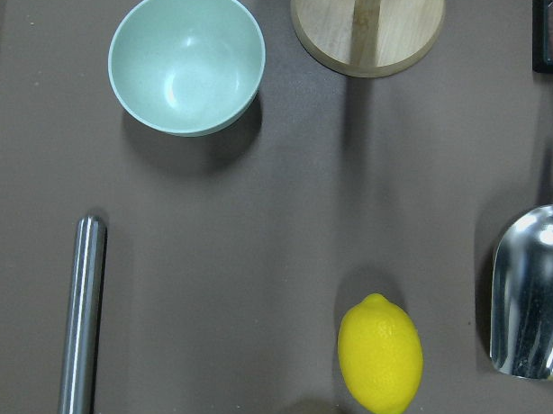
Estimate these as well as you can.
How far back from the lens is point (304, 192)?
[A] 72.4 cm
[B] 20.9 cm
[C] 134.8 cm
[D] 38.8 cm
D
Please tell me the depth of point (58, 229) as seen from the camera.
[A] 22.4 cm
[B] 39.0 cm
B
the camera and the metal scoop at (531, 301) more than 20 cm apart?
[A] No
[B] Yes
B
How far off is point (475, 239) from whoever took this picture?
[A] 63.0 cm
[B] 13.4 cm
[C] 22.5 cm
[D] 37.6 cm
D
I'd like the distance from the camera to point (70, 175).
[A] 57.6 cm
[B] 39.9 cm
B
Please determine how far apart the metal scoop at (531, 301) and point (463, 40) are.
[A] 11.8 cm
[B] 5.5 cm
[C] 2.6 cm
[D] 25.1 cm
D
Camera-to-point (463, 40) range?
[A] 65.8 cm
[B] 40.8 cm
B
